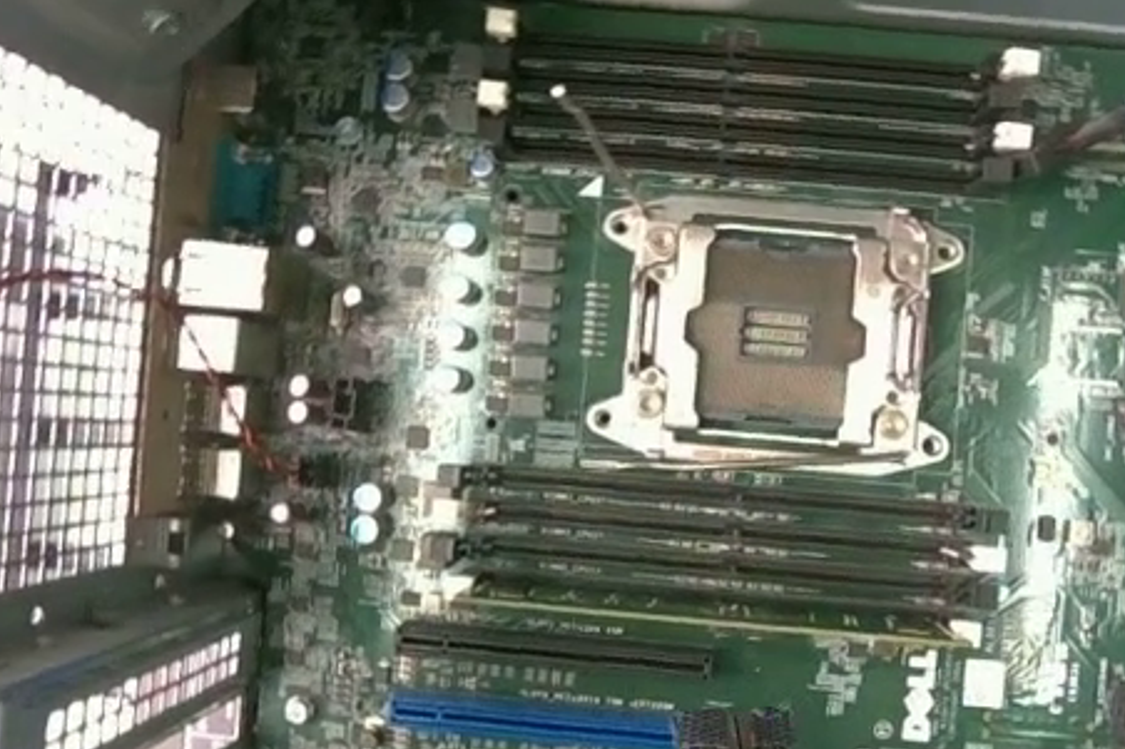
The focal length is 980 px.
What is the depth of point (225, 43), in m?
0.27
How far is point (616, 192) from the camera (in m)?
0.28
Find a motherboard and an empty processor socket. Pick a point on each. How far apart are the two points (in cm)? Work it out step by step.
Motherboard: at (1076, 381), depth: about 28.1 cm
Empty processor socket: at (767, 334), depth: about 28.1 cm
Offset across the image: about 9.0 cm
Depth offset = 28.1 - 28.1 = 0.0 cm
Total distance = sqrt(offset across the image^2 + depth offset^2) = sqrt(9.0^2 + 0.0^2) = 9.0 cm
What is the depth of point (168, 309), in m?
0.26
